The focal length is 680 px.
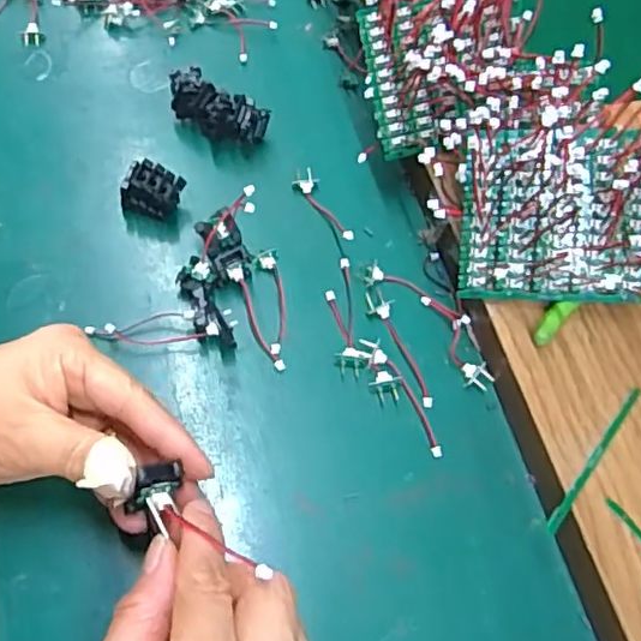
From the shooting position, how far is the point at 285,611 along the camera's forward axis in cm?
23.3

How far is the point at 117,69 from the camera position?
430 mm

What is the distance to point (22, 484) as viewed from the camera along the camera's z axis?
313mm

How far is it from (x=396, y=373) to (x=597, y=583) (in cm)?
12.4

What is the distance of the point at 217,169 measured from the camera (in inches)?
16.03

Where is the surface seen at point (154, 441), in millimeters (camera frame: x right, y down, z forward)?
(-67, 48, 269)

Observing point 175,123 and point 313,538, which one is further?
point 175,123

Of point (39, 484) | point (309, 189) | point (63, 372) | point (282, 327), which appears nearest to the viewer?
point (63, 372)

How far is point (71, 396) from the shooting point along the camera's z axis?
0.906 ft

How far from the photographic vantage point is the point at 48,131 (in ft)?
1.306

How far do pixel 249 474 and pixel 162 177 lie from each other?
0.551 ft

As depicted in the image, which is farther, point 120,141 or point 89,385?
point 120,141

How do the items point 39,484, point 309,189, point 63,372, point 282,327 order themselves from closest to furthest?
point 63,372
point 39,484
point 282,327
point 309,189

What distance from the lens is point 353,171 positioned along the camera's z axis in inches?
16.35

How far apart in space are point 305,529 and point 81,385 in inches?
4.85

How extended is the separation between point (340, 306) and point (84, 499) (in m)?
0.161

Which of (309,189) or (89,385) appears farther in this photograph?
(309,189)

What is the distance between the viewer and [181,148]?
1.348 ft

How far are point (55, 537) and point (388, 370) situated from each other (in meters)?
0.179

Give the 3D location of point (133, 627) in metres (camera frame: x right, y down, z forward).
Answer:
(-0.062, 0.102, 0.227)

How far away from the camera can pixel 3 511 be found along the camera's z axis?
1.016 ft

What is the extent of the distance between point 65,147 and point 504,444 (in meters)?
0.299

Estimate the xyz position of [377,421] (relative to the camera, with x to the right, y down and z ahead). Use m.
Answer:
(0.028, 0.050, 0.346)
